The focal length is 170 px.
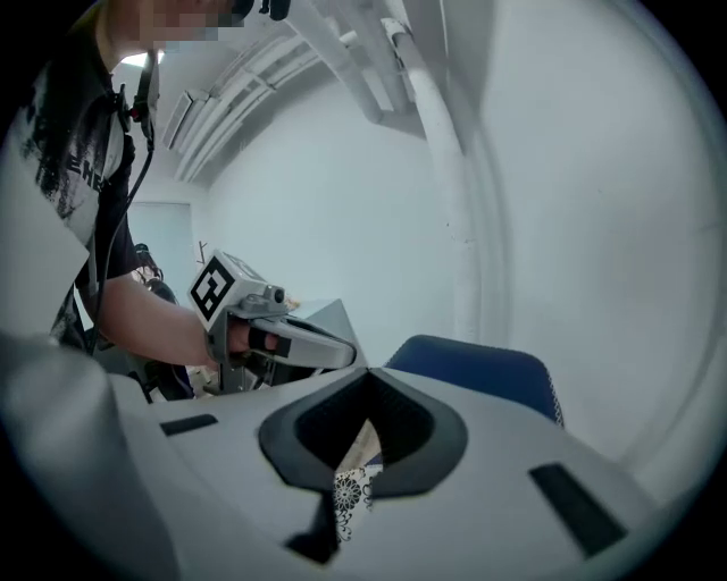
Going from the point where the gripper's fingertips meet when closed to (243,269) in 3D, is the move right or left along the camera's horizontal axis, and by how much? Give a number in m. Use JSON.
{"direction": "left", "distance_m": 0.133}

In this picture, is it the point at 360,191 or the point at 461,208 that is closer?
the point at 461,208

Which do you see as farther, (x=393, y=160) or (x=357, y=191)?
(x=357, y=191)

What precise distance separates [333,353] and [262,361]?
85 millimetres

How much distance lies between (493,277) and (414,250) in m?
0.472

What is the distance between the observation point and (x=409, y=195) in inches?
37.29

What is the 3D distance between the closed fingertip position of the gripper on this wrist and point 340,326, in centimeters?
110.7

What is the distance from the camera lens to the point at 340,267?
3.997 feet

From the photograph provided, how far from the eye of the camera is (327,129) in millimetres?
1023

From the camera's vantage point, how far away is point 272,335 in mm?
147

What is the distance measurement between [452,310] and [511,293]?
0.444 metres

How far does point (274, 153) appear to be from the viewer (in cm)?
124.4

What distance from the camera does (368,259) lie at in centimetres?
112.9

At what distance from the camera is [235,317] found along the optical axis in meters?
0.142

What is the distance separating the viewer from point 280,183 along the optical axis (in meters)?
1.278

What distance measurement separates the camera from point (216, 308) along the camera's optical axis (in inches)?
5.37

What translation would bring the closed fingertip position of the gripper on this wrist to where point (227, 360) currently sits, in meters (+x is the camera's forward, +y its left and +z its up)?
(0.023, 0.125, -0.015)

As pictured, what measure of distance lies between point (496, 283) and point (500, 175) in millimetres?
491

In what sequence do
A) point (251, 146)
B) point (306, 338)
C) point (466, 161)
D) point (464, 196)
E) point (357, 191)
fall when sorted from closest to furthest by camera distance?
point (306, 338) → point (464, 196) → point (466, 161) → point (357, 191) → point (251, 146)

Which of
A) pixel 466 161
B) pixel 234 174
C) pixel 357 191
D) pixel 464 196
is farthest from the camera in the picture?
pixel 234 174

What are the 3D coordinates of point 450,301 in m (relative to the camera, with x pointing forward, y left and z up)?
(0.993, -0.515, -0.081)

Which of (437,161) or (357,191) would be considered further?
(357,191)

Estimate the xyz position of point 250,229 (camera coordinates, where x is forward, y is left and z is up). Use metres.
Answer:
(1.530, 1.202, 0.605)

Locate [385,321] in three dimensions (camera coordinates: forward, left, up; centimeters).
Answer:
(117.6, -13.2, -23.4)

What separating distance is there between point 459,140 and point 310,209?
1.110 meters

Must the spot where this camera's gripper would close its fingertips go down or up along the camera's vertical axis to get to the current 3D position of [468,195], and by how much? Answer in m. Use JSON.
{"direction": "up", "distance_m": 0.334}

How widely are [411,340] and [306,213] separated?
125.6 cm
